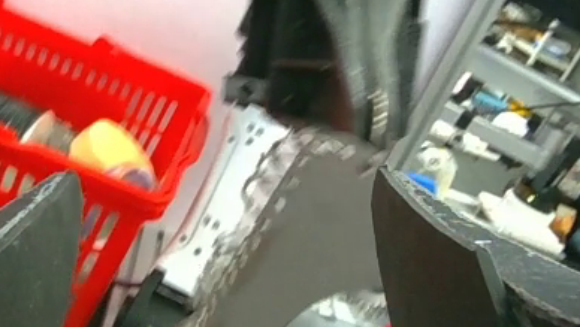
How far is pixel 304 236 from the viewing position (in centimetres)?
19.3

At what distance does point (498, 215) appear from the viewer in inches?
58.05

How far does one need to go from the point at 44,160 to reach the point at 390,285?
42.8cm

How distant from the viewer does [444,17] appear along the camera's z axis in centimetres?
82.5

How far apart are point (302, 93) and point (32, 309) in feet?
0.516

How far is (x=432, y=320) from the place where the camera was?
111 millimetres

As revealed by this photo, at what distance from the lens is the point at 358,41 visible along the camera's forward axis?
21.4 cm

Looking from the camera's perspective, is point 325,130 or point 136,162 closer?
point 325,130

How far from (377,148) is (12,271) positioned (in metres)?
0.117

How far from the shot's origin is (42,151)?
505 mm

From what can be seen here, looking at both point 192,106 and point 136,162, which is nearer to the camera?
point 136,162

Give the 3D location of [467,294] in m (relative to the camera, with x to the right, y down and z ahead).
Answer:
(0.025, 0.018, 0.095)

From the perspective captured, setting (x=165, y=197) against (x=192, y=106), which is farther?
(x=192, y=106)

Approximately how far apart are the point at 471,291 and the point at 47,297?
0.075 metres

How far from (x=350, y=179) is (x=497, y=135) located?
2.749ft

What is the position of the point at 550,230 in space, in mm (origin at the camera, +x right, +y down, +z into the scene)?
(563, 142, 1474)

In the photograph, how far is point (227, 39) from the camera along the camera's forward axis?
81.4 centimetres

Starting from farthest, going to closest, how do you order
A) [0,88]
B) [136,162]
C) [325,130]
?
1. [0,88]
2. [136,162]
3. [325,130]

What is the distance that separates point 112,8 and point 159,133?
0.169m

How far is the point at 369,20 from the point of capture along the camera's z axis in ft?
0.727

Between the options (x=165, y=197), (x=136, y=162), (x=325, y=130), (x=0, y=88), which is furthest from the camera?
(x=0, y=88)

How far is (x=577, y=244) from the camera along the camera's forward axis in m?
4.050

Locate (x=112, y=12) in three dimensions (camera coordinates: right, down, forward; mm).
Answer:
(-224, -191, 786)
